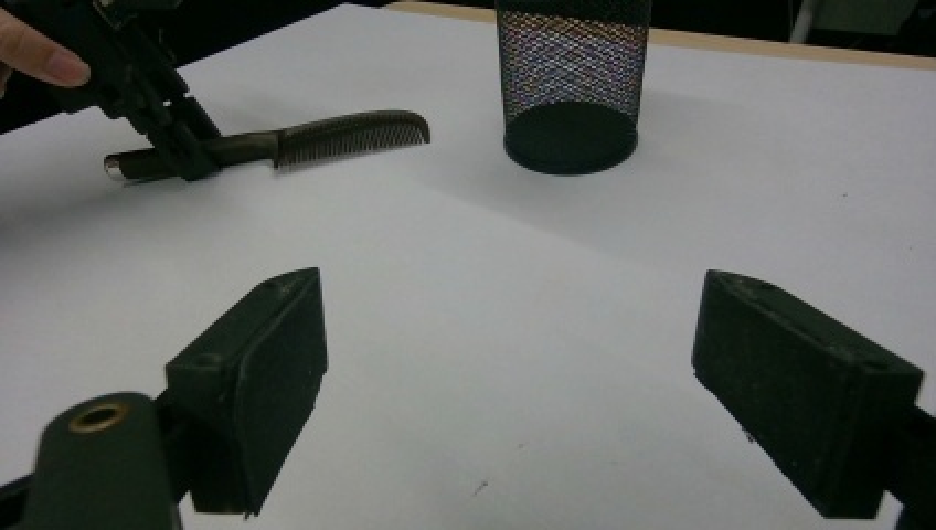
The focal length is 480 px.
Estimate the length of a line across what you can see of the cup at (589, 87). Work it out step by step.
Actual span ≈ 7.5 cm
Opposite edges: (502, 87), (641, 87)
Span in the image = 641 - 502 = 139 px
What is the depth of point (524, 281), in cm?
22.2
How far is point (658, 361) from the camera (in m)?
0.182
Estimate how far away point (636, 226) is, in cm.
24.0
